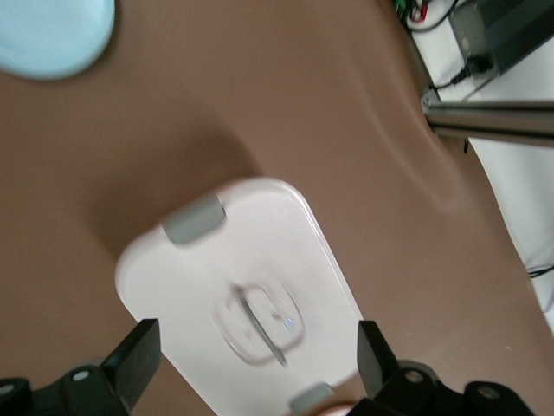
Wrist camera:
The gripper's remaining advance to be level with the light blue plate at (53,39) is 26 cm.
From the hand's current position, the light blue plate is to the left.
